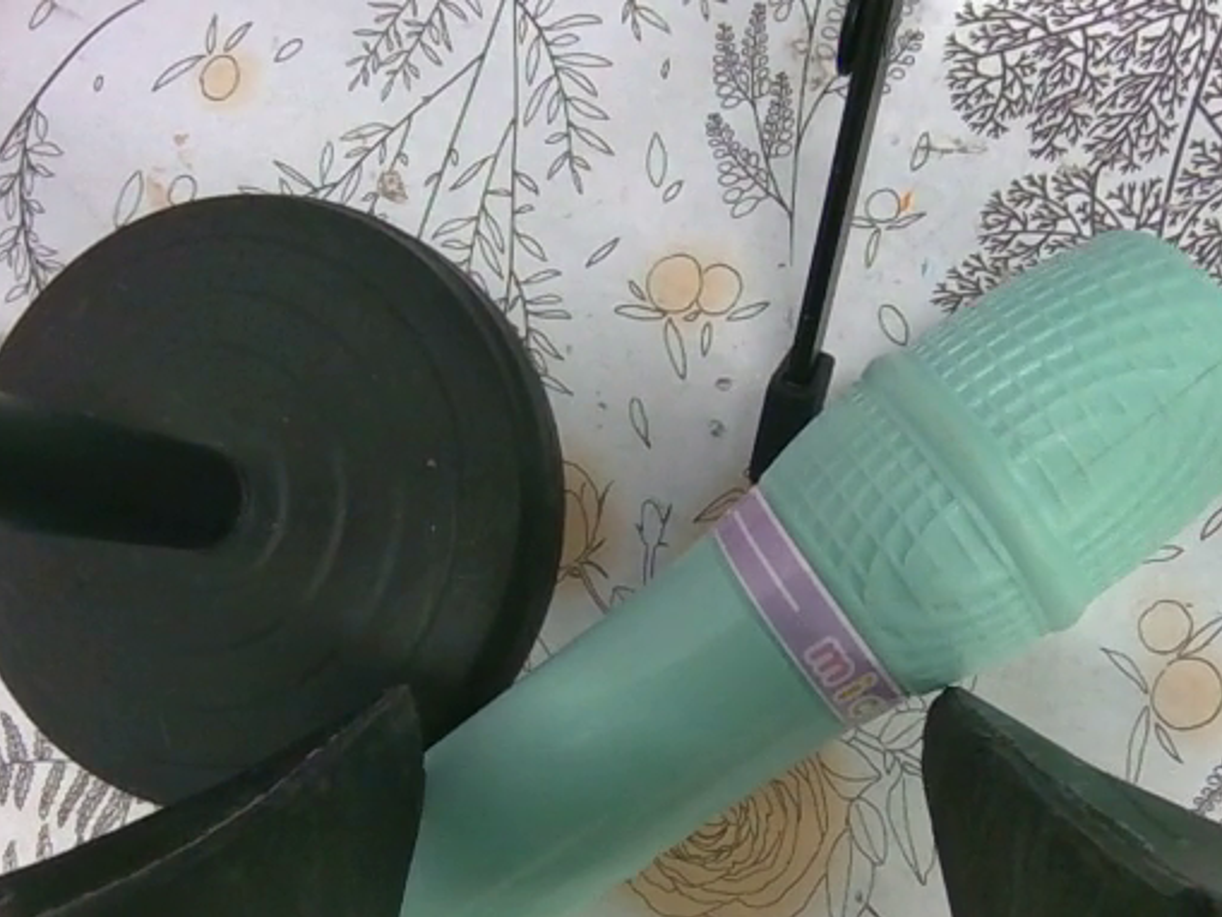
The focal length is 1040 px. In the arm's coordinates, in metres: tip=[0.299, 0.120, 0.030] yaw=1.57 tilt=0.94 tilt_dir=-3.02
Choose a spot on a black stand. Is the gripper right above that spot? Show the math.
Black stand: pixel (241, 469)
Spot straight below the gripper: (674, 715)
Gap right in the picture ~ -0.072 m
Gap up in the picture ~ 0.039 m
Picture right, in the arm's axes = (cos(yaw), sin(yaw)) = (cos(1.57), sin(1.57)) = (0.001, 1.000)
Picture up, in the arm's axes = (-sin(yaw), cos(yaw)) = (-1.000, 0.001)
Move = gap right * picture right + gap up * picture up = -0.072 * (0.001, 1.000) + 0.039 * (-1.000, 0.001) = (-0.039, -0.072) m
Goal = tip + move = (0.299, 0.120) + (-0.039, -0.072) = (0.260, 0.048) m
Distance to move = sqrt((-0.039)**2 + (-0.072)**2) = 0.082 m
Lined up (within 0.02 m)? 0.082 >= 0.02, so no
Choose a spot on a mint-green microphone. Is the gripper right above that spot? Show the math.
Mint-green microphone: pixel (1026, 445)
Spot straight below the gripper: (674, 715)
Gap right in the picture ~ 0.047 m
Gap up in the picture ~ 0.033 m
Picture right, in the arm's axes = (cos(yaw), sin(yaw)) = (cos(1.57), sin(1.57)) = (0.001, 1.000)
Picture up, in the arm's axes = (-sin(yaw), cos(yaw)) = (-1.000, 0.001)
Move = gap right * picture right + gap up * picture up = 0.047 * (0.001, 1.000) + 0.033 * (-1.000, 0.001) = (-0.033, 0.047) m
Goal = tip + move = (0.299, 0.120) + (-0.033, 0.047) = (0.266, 0.167) m
Distance to move = sqrt((-0.033)**2 + 0.047**2) = 0.057 m
Lined up (within 0.02 m)? 0.057 >= 0.02, so no
